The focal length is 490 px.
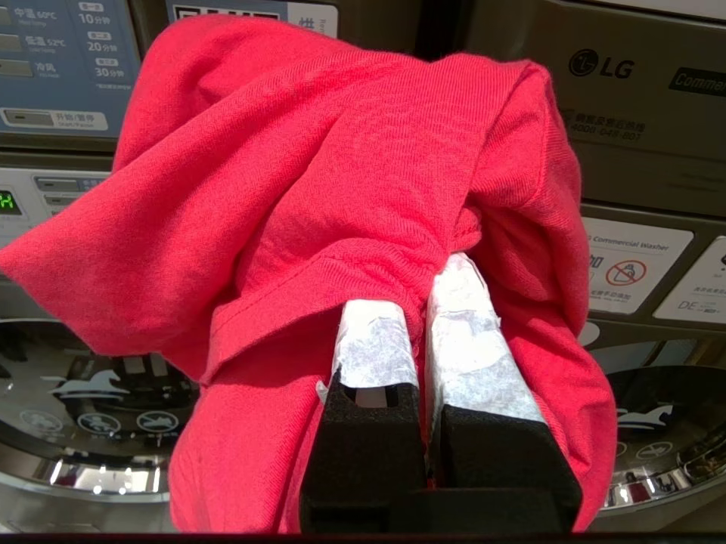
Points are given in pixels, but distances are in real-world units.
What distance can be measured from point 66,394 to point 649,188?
2.179 feet

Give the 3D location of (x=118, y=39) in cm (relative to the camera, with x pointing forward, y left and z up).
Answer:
(28.7, 14.2, 13.5)

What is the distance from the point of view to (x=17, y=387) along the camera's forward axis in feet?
1.97

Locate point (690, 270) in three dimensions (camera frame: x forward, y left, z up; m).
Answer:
(0.408, -0.275, 0.001)

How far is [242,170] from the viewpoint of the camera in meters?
0.14

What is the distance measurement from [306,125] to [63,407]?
652 mm

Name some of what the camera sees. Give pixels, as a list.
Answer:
- clothes [337,165]

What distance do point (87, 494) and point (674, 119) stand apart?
91.8 centimetres

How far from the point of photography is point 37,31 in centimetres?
28.0

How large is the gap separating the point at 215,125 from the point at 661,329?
475mm

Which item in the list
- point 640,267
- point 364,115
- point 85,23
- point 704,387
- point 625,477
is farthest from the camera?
point 625,477

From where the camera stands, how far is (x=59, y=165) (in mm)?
347

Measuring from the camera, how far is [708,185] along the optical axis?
1.131 ft

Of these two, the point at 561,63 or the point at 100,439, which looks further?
the point at 100,439

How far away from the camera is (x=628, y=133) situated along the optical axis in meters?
0.32

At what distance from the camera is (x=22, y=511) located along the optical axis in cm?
88.1

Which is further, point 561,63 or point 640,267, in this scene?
point 640,267

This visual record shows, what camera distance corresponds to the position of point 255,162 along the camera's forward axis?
14.2 cm
